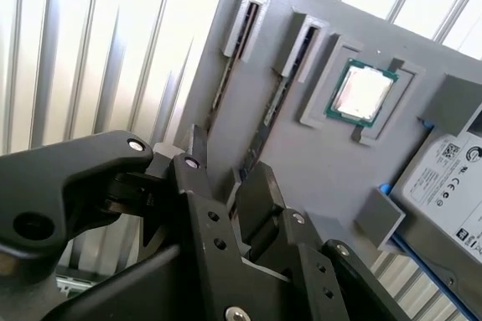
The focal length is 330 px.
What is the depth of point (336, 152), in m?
0.243
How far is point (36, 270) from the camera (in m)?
0.060
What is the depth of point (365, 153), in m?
0.246
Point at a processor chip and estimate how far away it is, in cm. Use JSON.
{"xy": [363, 87], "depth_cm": 21.1}
